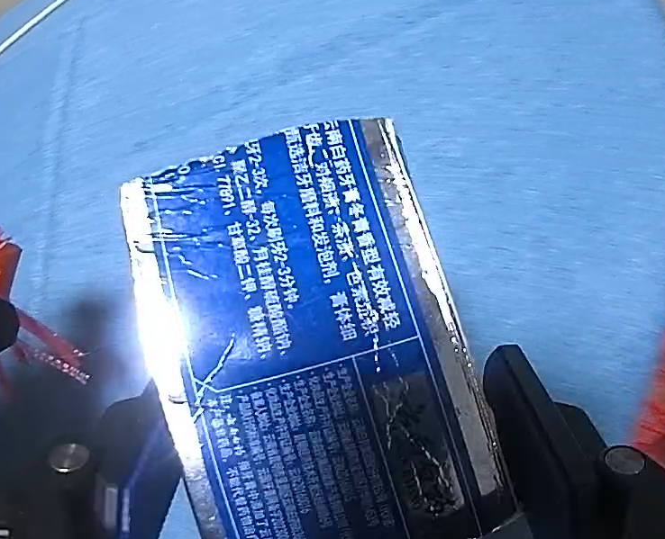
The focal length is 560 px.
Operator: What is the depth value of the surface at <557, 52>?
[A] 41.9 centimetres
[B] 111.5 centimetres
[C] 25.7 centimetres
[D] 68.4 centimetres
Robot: C
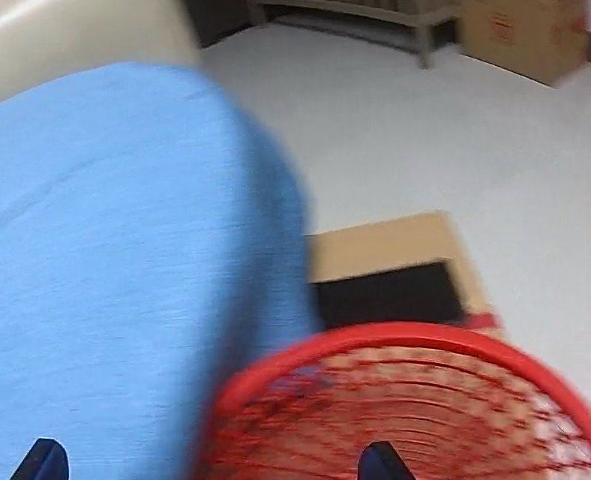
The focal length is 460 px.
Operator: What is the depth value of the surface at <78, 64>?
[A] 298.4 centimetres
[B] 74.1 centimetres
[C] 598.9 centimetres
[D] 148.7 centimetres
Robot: B
